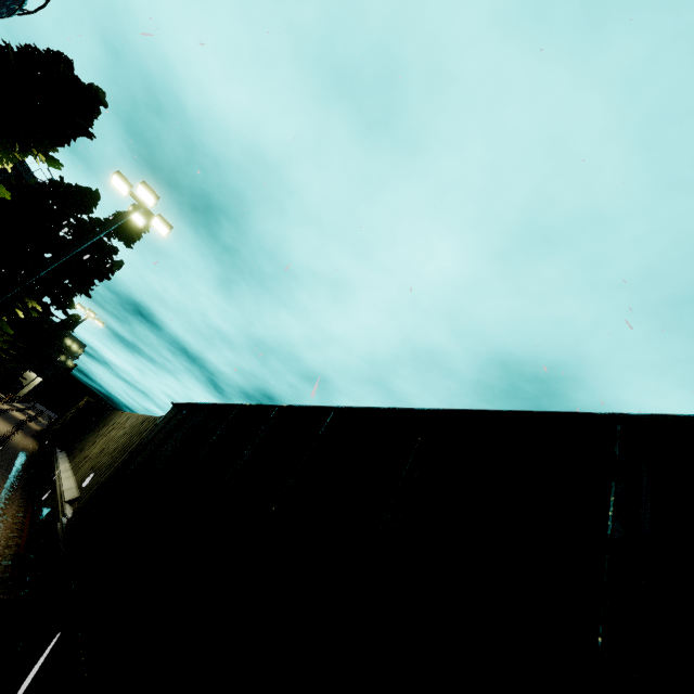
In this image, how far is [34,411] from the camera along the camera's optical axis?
6994cm

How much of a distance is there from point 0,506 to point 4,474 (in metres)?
5.01

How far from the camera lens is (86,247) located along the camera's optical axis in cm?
2738

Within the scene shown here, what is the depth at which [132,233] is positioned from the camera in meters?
28.9

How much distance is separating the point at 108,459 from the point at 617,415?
11421 mm

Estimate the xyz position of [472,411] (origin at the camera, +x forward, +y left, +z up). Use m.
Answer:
(2.36, -0.85, -0.44)

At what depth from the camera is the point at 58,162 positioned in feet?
32.4

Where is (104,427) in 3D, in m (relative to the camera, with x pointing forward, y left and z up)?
(13.89, 9.70, -3.23)

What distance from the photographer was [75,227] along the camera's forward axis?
88.7 feet

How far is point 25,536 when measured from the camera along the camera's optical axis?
937cm

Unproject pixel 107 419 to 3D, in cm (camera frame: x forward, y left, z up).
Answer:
(1512, 1042, -314)

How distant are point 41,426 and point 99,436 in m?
48.0

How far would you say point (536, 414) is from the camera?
2.04 meters

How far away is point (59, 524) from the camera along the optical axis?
268 inches

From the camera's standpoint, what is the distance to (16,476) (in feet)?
50.0
